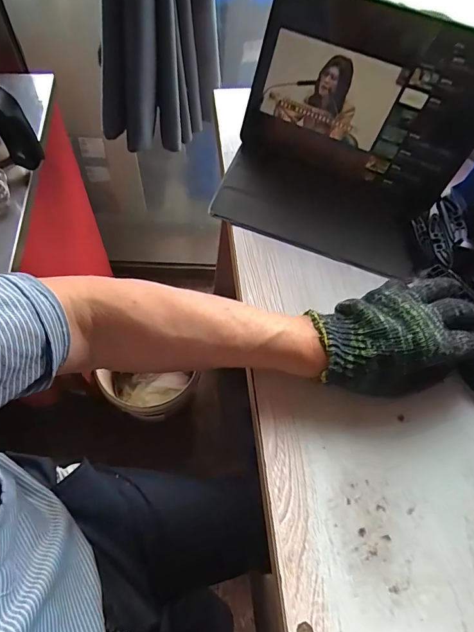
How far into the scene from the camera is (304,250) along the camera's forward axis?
1.527 ft

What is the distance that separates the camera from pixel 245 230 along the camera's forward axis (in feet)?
1.533

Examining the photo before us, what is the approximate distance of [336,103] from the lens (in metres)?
0.471

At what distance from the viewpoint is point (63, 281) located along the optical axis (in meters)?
0.304

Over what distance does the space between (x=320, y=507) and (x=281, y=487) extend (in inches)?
1.46

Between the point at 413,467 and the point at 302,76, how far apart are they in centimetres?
43.4

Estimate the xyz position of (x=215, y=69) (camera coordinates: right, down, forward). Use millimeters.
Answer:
(-43, -396, 646)

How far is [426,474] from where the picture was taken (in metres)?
0.361

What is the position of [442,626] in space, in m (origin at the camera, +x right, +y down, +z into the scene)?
(0.160, 0.250, 0.304)

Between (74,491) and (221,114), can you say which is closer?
(74,491)

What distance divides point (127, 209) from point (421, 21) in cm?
104.3

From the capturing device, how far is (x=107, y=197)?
4.064 feet

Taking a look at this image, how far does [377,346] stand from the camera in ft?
1.139

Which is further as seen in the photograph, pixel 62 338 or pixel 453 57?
pixel 453 57

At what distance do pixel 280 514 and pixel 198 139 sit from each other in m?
1.094

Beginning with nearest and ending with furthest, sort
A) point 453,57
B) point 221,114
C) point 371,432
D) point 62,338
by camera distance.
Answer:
point 62,338 → point 371,432 → point 453,57 → point 221,114

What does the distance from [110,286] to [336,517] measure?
282mm

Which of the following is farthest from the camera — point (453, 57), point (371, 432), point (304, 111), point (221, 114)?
point (221, 114)

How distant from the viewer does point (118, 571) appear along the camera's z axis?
0.396 m

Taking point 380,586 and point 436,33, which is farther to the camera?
point 436,33

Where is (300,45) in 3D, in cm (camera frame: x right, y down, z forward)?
(6.2, -28.7, 44.1)

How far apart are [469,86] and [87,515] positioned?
24.25 inches

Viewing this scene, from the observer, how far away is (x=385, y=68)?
0.436 m
